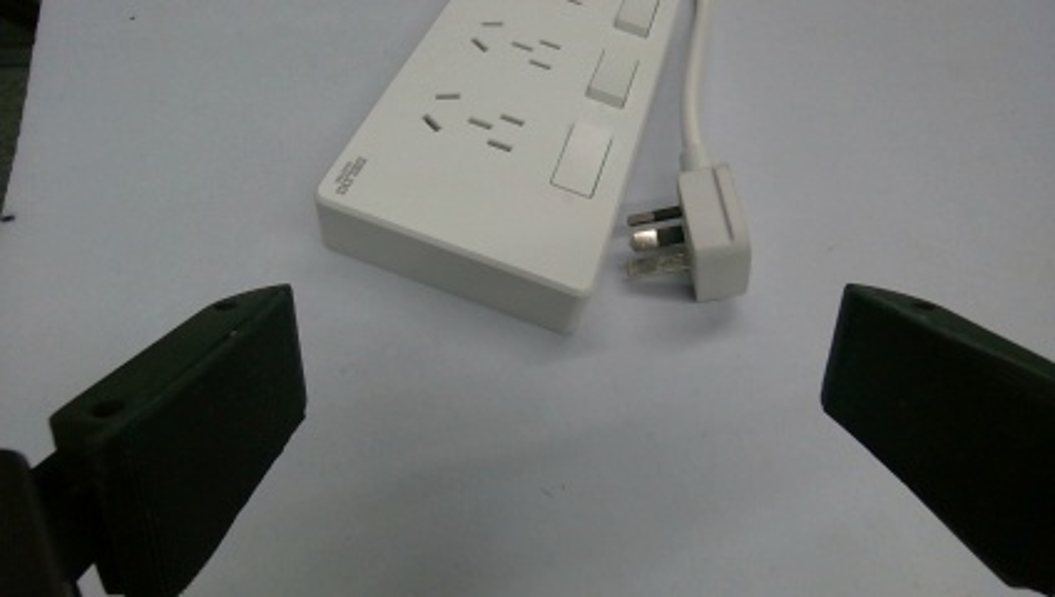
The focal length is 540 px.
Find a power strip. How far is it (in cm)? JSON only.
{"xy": [471, 190], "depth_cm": 16.3}
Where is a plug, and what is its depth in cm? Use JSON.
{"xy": [700, 247], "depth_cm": 15.7}
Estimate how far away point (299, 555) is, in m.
0.13
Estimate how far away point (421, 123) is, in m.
0.17
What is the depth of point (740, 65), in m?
0.25
